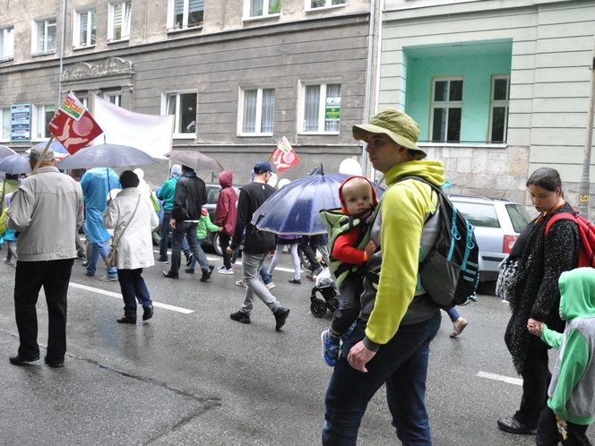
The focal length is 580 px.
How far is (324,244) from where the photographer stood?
949 cm

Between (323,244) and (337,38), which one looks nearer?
(323,244)

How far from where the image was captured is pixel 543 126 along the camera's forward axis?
14258mm

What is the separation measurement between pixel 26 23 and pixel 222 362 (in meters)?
26.0

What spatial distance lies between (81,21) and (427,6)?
1562cm

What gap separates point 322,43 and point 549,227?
582 inches

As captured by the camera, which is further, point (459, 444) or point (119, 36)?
point (119, 36)

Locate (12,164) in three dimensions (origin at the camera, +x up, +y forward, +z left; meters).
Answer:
(1.14, 11.41, 5.54)

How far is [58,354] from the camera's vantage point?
5016 mm

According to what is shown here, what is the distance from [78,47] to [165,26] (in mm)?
5277

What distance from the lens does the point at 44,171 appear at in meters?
5.10

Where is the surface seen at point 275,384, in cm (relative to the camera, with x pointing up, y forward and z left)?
(-133, 480, 18)

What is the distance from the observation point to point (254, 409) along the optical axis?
4.24 meters

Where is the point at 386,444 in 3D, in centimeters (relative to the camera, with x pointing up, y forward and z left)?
(-142, 373, -57)

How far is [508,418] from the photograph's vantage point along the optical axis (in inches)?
162

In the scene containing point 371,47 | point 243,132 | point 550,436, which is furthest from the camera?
point 243,132

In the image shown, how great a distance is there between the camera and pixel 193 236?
973cm

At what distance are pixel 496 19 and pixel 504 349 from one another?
11.3 m

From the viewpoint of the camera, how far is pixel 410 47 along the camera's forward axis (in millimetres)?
16230

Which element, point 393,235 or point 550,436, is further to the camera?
point 550,436

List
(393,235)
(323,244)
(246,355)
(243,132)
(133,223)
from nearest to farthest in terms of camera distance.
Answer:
(393,235) < (246,355) < (133,223) < (323,244) < (243,132)

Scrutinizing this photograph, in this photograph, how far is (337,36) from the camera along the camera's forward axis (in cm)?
1712

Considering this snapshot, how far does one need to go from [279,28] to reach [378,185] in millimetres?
14413
